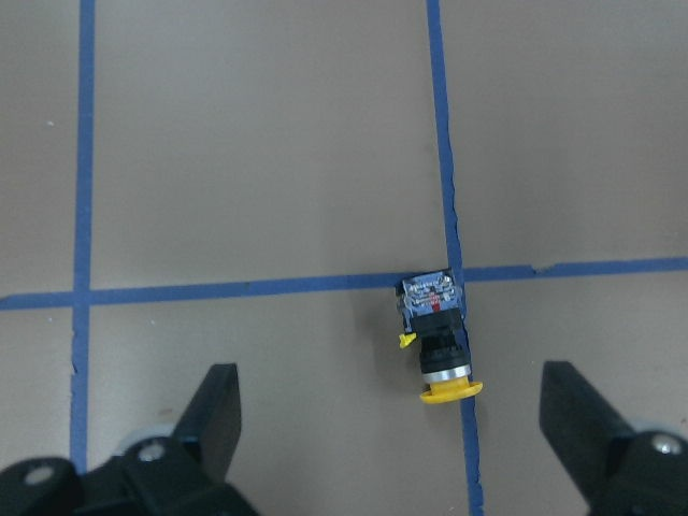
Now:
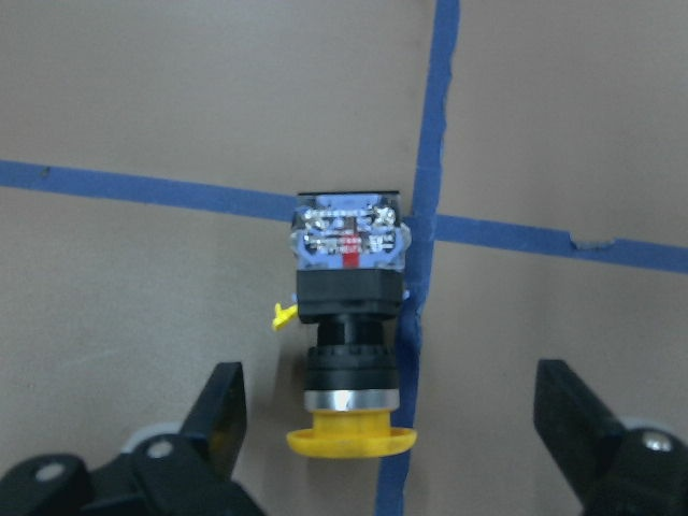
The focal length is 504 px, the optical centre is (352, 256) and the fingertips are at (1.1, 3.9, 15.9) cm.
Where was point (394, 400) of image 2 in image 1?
[468, 369]
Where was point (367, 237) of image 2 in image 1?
[441, 294]
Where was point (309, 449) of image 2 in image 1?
[431, 401]
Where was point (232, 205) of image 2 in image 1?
[355, 284]
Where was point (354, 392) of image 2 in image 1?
[449, 370]
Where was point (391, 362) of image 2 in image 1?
[464, 352]
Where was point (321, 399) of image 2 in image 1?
[433, 376]
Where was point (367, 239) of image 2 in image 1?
[441, 295]
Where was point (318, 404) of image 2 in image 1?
[432, 379]
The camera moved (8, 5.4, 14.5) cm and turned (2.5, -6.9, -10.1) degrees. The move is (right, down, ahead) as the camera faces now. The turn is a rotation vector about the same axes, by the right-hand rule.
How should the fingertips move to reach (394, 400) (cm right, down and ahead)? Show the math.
In image 1: (468, 369)
Lens distortion: small
With the camera's turn undone = (468, 369) rotated by (-2.5, 6.9, 10.1) degrees = (511, 422)
Disparity in x = 511 - 394 = 117 px
Pixels from centre = 511 - 352 = 159 px
Depth = (focal length * move right - pixels from centre * move ahead) / disparity = (504 * 8 - 159 * 14.5) / 117 = (4032 - 2305.5) / 117 = 1726.5 / 117 = 14.8 cm
Right of the camera = (x - centre x) * depth / focal length = (394 - 352) * 14.8 / 504 = 1.2 cm
Down from the camera = (y - centre y) * depth / focal length = (400 - 256) * 14.8 / 504 = 4.2 cm
Offset = (right, down, depth) - fingertips = (1.2, 4.2, 14.8) - (1.1, 3.9, 15.9) = (0.1, 0.3, -1.1) cm
Between the fingers? yes
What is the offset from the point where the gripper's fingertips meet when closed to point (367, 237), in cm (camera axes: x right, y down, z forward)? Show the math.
In image 1: (441, 294)
Lens distortion: small
With the camera's turn undone = (441, 294) rotated by (-2.5, 6.9, 10.1) degrees = (495, 339)
Disparity in x = 495 - 367 = 128 px
Pixels from centre = 495 - 352 = 143 px
Depth = (focal length * move right - pixels from centre * move ahead) / disparity = (504 * 8 - 143 * 14.5) / 128 = (4032 - 2073.5) / 128 = 1958.5 / 128 = 15.3 cm
Right of the camera = (x - centre x) * depth / focal length = (367 - 352) * 15.3 / 504 = 0.5 cm
Down from the camera = (y - centre y) * depth / focal length = (237 - 256) * 15.3 / 504 = -0.6 cm
Offset = (right, down, depth) - fingertips = (0.5, -0.6, 15.3) - (1.1, 3.9, 15.9) = (-0.6, -4.5, -0.6) cm
Between the fingers? no
